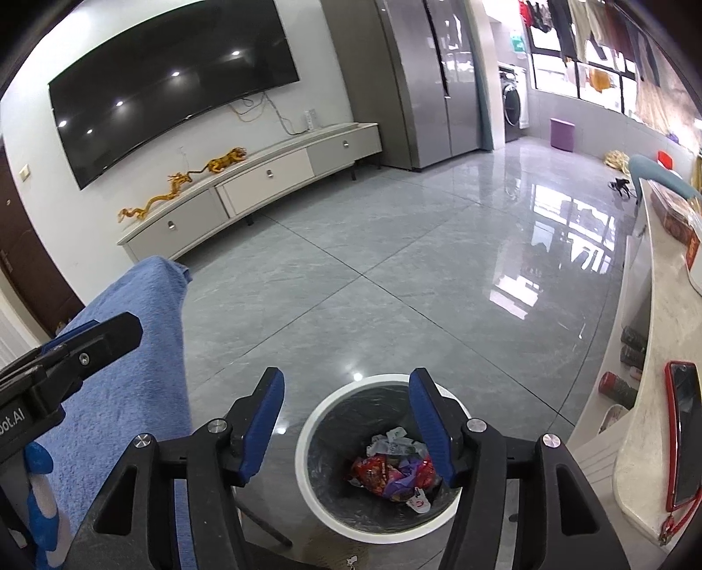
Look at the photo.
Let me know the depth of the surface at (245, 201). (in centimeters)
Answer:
Roughly 141.4 centimeters.
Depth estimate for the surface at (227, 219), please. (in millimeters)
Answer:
Roughly 1402 millimeters.
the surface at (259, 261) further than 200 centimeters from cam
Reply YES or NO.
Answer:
NO.
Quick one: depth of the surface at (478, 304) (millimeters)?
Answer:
Roughly 786 millimeters.
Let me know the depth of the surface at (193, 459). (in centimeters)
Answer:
Roughly 6.0 centimeters.
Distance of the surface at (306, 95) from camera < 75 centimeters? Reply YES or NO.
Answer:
NO.
